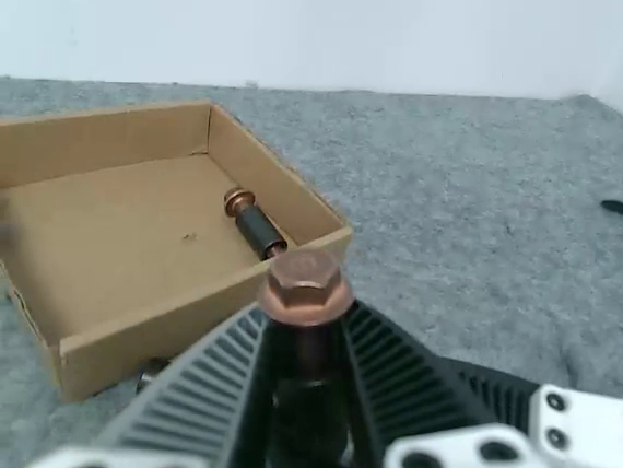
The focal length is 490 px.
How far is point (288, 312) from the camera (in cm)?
11.1
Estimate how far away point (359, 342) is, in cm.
10.2
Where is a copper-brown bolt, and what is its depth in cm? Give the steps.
Pixel: (304, 292)
Edges: (261, 288), (350, 288)
Size in the image = 350 − 261 = 89 px
Real size ≈ 2.0 cm
Depth = focal length × real size / size in the image = 490 × 2.0 / 89 = 11.0 cm
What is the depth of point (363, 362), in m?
0.097
